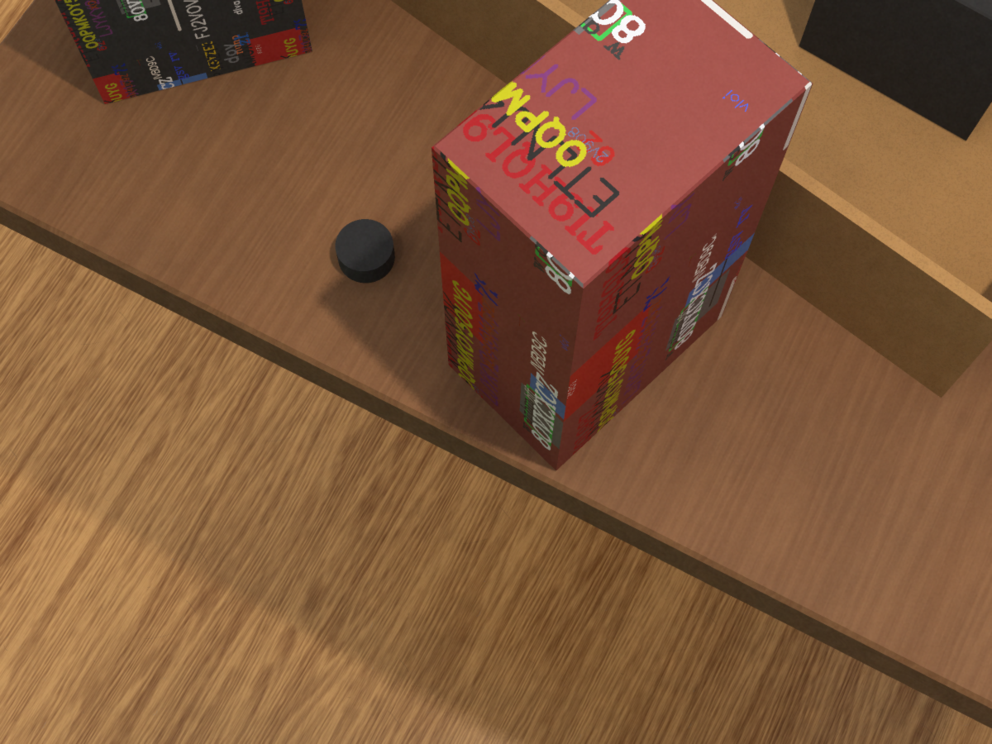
* **farthest of the cap at pixel (x=364, y=250) and the box at pixel (x=606, y=210):** the cap
* **the point at (x=977, y=296) or the point at (x=174, y=138) in front:** the point at (x=977, y=296)
* **the cap at pixel (x=364, y=250) / the box at pixel (x=606, y=210) distance:** 19.9 centimeters
* **the point at (x=17, y=11) distance from viewpoint:** 154.3 centimeters
* **distant one of the point at (x=816, y=211), the point at (x=548, y=584):** the point at (x=548, y=584)
* **less depth (the point at (x=519, y=535) vs the point at (x=641, y=88)):** the point at (x=641, y=88)
* **distance the point at (x=174, y=138) to the point at (x=548, y=584):** 78.7 centimeters
